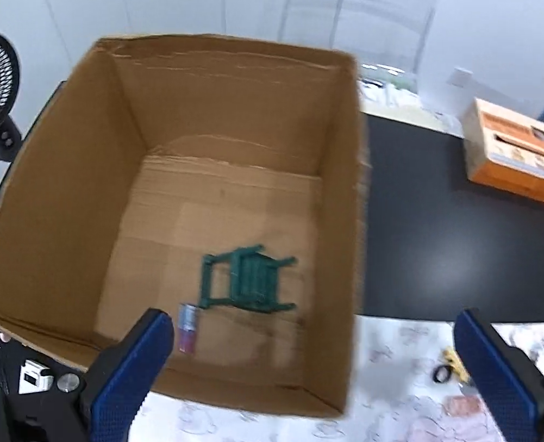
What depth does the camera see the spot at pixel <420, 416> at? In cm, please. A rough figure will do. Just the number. 33
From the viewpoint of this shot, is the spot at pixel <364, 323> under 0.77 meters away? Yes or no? Yes
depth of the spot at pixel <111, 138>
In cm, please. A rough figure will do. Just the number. 36
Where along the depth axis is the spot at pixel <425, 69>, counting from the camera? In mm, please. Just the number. 1160
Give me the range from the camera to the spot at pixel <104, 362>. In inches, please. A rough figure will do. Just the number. 3
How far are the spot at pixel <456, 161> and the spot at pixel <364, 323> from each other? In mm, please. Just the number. 321
